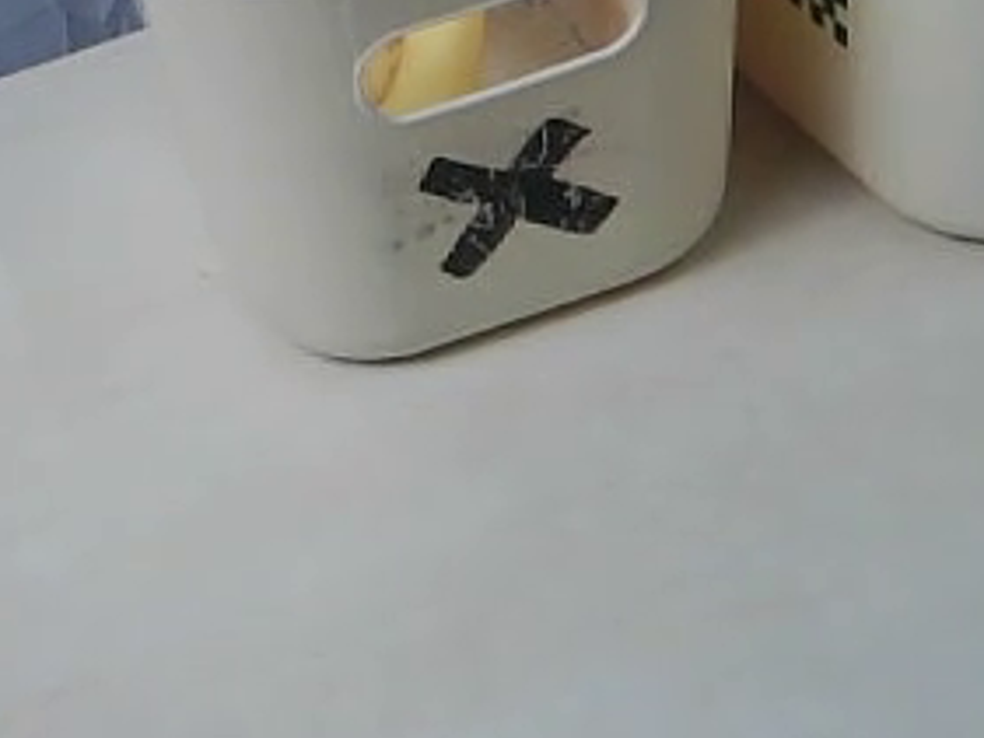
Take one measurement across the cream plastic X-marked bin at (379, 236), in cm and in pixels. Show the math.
Real size ≈ 16.3 cm
Edge pixels: (148, 31), (733, 31)
Size in pixels = 733 - 148 = 585 px
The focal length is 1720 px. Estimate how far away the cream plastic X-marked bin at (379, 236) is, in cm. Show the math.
Distance = focal length * real size / size in pixels = 1720 * 16.3 / 585 = 47.9 cm
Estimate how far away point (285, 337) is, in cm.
54.2
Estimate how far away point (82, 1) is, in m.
0.841
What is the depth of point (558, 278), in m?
0.518
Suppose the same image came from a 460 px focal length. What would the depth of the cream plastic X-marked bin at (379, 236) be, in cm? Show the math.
Distance = focal length * real size / size in pixels = 460 * 16.3 / 585 = 12.8 cm
